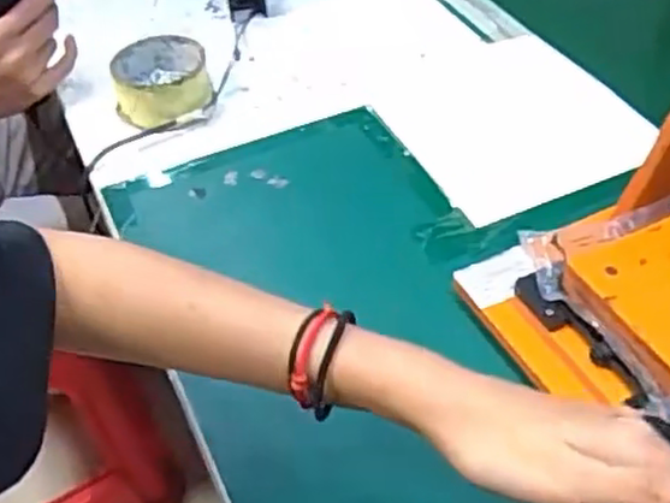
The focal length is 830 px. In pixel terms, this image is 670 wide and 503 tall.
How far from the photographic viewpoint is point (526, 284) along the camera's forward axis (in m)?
0.532

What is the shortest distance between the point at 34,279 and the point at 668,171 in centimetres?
40.2

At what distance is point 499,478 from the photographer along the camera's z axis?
34.0 centimetres

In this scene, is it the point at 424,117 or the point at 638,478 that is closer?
the point at 638,478

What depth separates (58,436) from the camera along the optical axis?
1160 millimetres

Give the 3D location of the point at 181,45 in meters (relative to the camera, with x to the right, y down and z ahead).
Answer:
(-0.140, -0.187, 0.745)

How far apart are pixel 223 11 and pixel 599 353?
0.562 metres

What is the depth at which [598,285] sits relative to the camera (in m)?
0.498

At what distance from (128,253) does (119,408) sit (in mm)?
826

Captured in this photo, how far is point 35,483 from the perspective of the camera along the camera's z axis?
1.163m

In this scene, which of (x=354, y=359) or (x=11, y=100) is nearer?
(x=354, y=359)

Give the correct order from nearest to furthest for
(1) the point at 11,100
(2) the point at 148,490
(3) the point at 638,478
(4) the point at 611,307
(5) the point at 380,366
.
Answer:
(3) the point at 638,478
(5) the point at 380,366
(4) the point at 611,307
(1) the point at 11,100
(2) the point at 148,490

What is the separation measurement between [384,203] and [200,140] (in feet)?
0.622

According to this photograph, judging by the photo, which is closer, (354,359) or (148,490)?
(354,359)

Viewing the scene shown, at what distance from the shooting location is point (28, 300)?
1.223ft

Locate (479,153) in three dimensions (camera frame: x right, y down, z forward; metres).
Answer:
(0.134, -0.091, 0.771)

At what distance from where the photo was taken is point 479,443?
13.53 inches

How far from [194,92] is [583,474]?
495 millimetres

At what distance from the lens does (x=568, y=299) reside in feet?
1.660

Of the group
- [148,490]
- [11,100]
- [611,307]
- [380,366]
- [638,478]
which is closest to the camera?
[638,478]

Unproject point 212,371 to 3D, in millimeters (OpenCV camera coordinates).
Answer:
(-60, 59, 405)

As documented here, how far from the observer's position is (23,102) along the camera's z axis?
0.738 m

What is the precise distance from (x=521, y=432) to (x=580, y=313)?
17.7 centimetres
